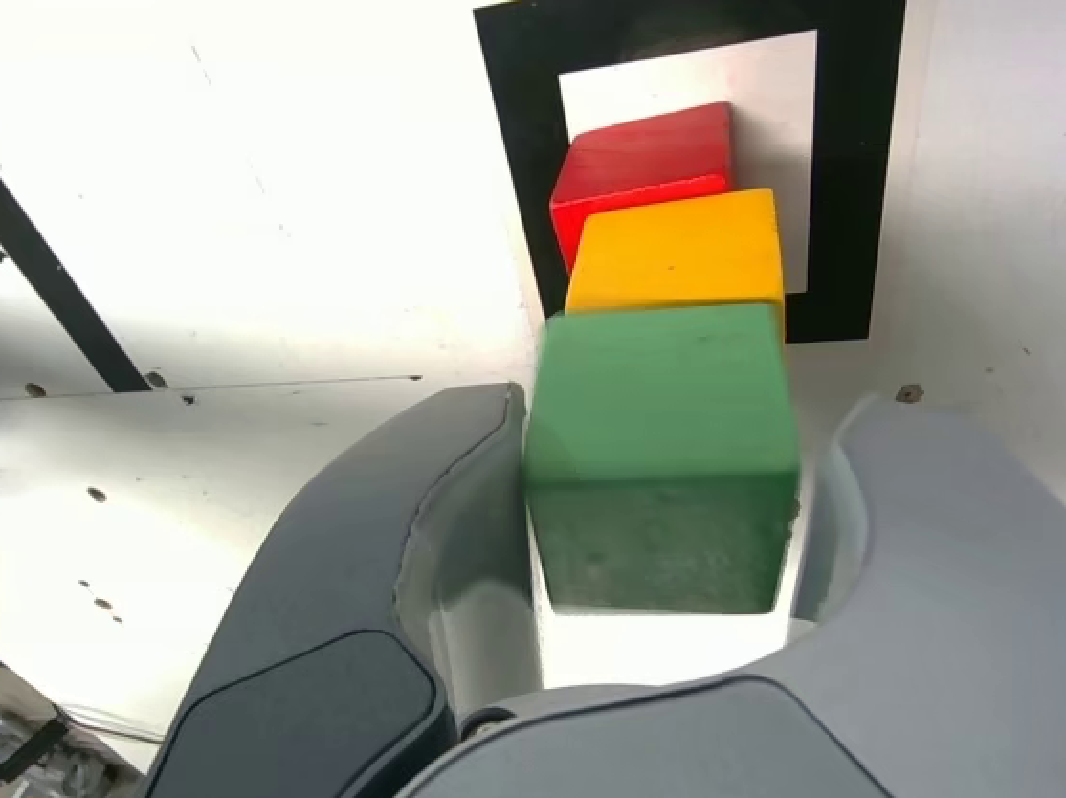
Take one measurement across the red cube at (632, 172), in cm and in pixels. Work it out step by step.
True span ≈ 4.6 cm
Edge pixels: (552, 213), (727, 126)
Span in pixels = √((727 − 552)² + (213 − 126)²) = 195 px
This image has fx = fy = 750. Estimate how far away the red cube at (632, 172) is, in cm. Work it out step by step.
Depth = focal length × true span / span in pixels = 750 × 4.6 / 195 = 17.7 cm
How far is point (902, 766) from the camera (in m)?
0.05
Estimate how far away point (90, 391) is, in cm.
31.0
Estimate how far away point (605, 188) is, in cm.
16.7
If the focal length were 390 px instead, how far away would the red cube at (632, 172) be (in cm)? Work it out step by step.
Depth = focal length × true span / span in pixels = 390 × 4.6 / 195 = 9.2 cm
